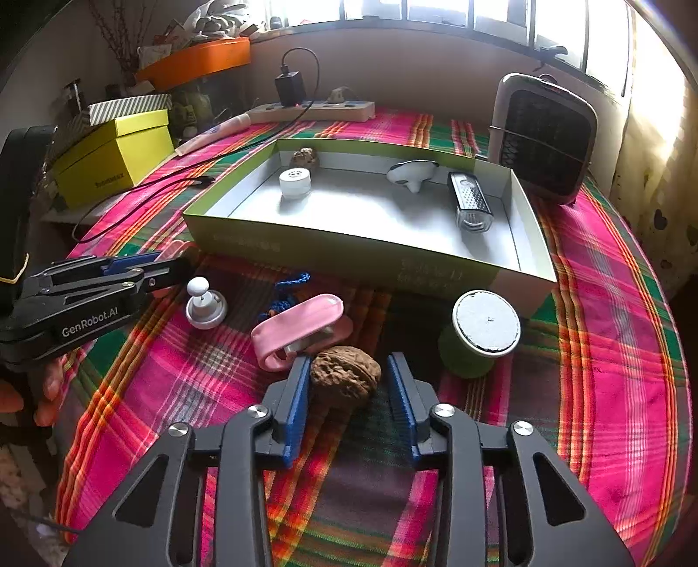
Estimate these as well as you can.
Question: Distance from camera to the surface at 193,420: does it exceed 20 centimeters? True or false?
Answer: false

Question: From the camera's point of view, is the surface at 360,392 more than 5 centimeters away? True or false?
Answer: true

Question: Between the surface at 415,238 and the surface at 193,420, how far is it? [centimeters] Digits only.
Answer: 18.0

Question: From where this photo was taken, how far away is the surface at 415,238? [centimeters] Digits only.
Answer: 18.4

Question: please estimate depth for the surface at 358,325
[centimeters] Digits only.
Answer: 14.3

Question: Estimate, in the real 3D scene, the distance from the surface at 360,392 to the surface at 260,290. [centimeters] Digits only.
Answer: 9.2

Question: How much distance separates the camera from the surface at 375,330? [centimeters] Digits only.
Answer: 14.0

